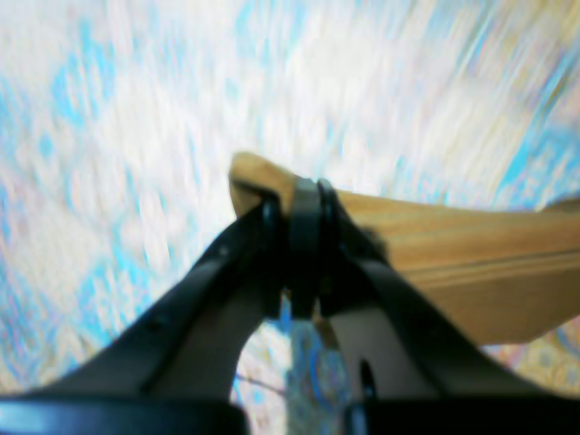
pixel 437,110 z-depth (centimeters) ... 35.1
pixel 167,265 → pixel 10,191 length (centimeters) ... 24.9
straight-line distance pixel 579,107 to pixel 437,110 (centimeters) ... 14.0
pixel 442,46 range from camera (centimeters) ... 35.7
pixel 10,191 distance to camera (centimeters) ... 44.0
